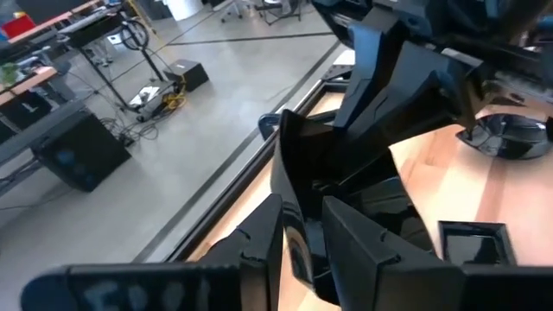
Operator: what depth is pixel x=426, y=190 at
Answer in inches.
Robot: 14.3 in.
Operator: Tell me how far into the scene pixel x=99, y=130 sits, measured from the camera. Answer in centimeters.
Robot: 227.8 cm.
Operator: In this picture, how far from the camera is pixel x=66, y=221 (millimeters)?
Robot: 2120 mm.
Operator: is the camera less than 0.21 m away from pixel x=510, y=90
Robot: Yes.
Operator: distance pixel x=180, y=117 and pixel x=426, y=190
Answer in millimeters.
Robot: 2757 mm.
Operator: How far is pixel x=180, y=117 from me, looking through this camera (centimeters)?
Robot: 281.0 cm.
